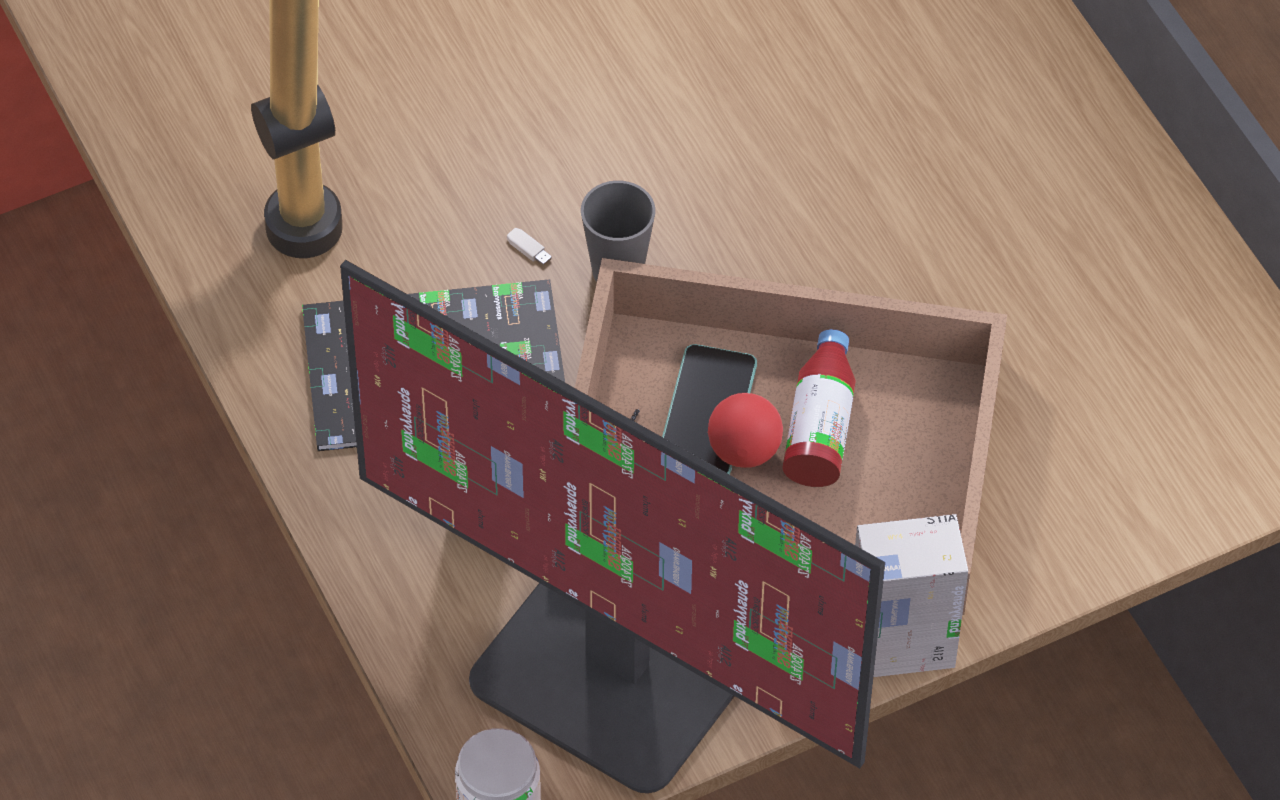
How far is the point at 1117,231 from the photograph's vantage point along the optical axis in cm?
419.5

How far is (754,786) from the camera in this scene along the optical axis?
4.76 meters

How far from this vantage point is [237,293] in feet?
13.60

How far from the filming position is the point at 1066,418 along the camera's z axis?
4068mm

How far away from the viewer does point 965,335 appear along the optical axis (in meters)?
4.06

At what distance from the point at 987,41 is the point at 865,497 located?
1.918 ft

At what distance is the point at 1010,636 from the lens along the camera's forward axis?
3929 mm

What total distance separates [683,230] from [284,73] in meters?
0.49

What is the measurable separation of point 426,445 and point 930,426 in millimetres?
564

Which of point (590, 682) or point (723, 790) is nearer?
point (590, 682)

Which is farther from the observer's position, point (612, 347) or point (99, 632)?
point (99, 632)

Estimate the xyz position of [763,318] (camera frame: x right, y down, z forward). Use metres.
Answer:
(0.122, -0.080, 4.095)

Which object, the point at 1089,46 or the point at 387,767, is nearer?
the point at 1089,46

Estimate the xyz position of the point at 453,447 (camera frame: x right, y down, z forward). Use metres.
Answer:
(-0.167, 0.043, 3.729)

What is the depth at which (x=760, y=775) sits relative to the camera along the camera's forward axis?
15.653ft

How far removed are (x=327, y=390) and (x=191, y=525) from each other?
93.0 cm

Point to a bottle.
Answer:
[820,414]

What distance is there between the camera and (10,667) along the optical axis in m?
4.84

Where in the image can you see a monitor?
(610, 552)
